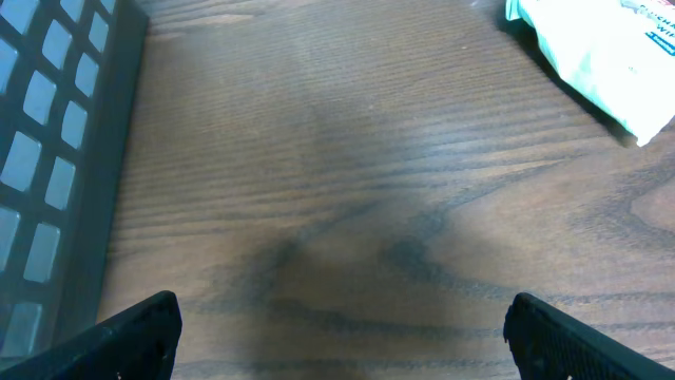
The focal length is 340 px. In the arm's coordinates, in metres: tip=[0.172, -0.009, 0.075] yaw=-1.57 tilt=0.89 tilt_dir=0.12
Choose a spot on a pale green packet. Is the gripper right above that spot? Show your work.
Pale green packet: pixel (605, 37)
Where the gripper would land: (361, 326)
Error right in the picture: about 0.135 m
Error up in the picture: about 0.141 m
Picture right, in the arm's axes = (cos(yaw), sin(yaw)) = (cos(-1.57), sin(-1.57)) = (0.001, -1.000)
Picture up, in the arm's axes = (-sin(yaw), cos(yaw)) = (1.000, 0.001)
Move = error right * picture right + error up * picture up = 0.135 * (0.001, -1.000) + 0.141 * (1.000, 0.001) = (0.141, -0.135) m
New position = tip + move = (0.172, -0.009) + (0.141, -0.135) = (0.313, -0.144) m
Length of the move = sqrt(0.141^2 + (-0.135)^2) = 0.195 m
Lined up (within 0.02 m)? 0.195 >= 0.02, so no
